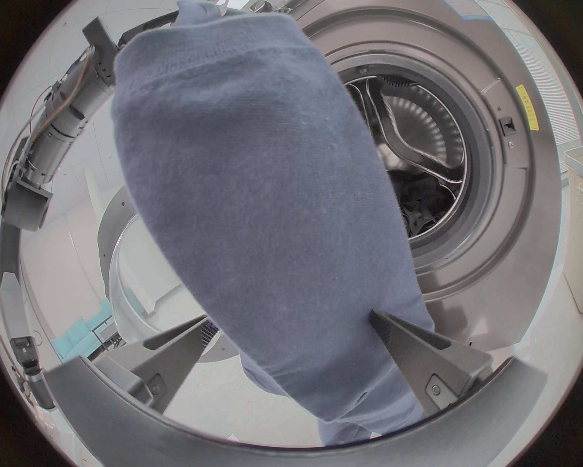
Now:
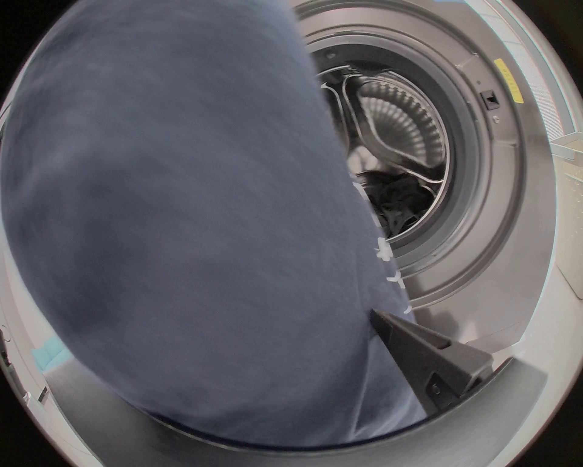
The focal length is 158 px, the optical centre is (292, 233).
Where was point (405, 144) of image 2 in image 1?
[426, 141]
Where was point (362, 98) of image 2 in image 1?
[385, 97]
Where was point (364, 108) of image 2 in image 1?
[388, 109]
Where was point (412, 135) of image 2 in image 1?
[433, 132]
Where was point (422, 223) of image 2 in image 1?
[438, 227]
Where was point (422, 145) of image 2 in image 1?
[442, 143]
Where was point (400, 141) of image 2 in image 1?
[421, 138]
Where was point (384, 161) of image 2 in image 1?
[406, 160]
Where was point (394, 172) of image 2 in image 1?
[414, 171]
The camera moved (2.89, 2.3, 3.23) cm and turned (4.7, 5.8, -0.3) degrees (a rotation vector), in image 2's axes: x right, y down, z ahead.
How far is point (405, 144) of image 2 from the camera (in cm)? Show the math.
In image 1: (426, 141)
Lens distortion: too large to triangulate
Depth by eye ≈ 32.2 cm
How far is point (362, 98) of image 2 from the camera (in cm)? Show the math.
In image 1: (385, 97)
Lens distortion: too large to triangulate
Depth by eye ≈ 32.8 cm
